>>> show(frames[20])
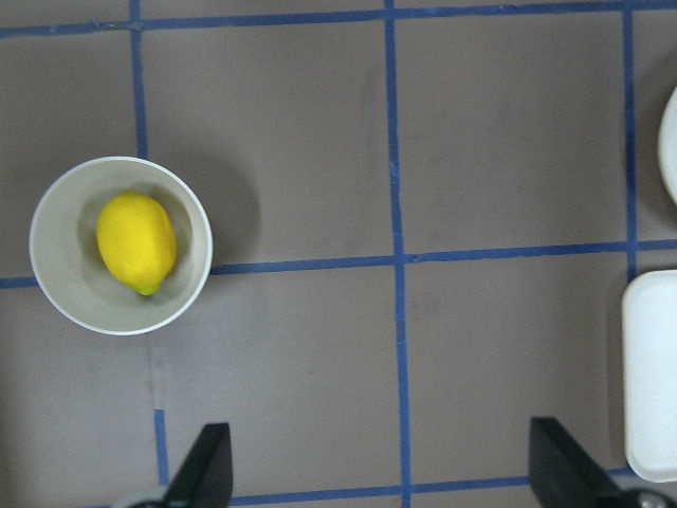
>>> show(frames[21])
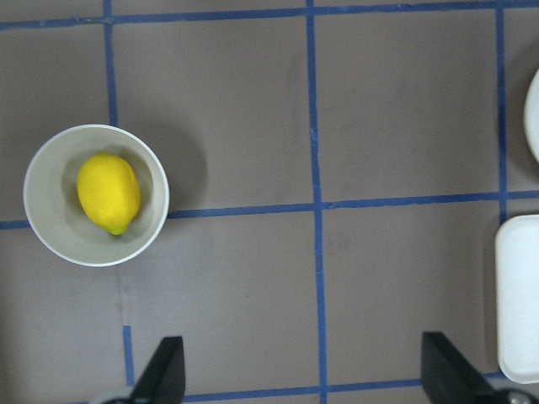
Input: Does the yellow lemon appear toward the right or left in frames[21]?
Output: left
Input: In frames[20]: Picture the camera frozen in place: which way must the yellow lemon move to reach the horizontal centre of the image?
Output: right
